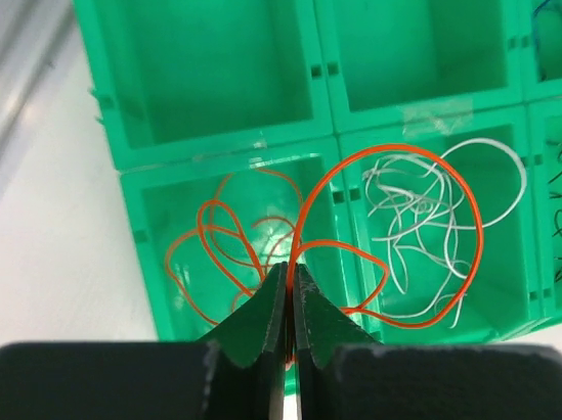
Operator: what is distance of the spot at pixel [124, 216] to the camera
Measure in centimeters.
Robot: Looks like 29.1 cm.
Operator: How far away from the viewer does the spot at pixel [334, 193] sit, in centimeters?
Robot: It's about 23.0 cm away.
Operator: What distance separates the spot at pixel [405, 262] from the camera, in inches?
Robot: It's 12.5 in away.
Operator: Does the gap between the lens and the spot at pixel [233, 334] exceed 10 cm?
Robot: no
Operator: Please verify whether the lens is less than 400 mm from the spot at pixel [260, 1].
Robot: yes
